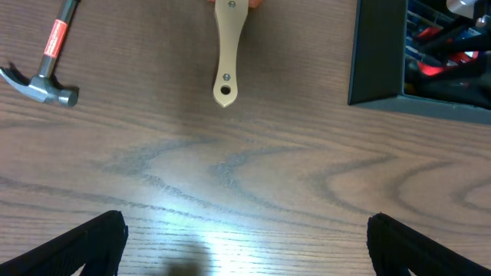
The left-right offset of the hammer @ (40, 89) with respect to the end effector is 0.191 m to the left.
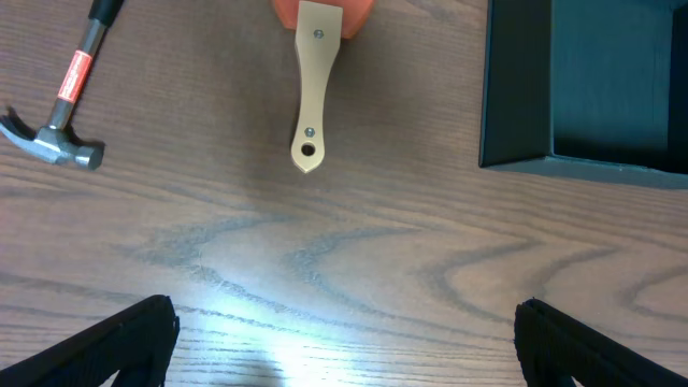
The left-right offset of the hammer @ (48, 144) with respect to the end effector is 0.197 m to the left.
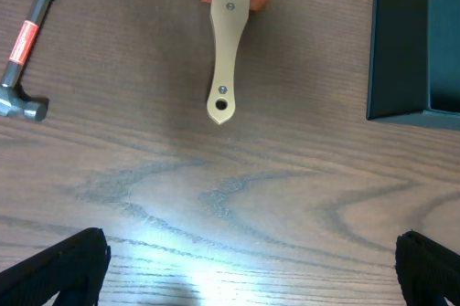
The left-right offset of the hammer @ (4, 101) with respect to the end effector is 0.195 m to the left.
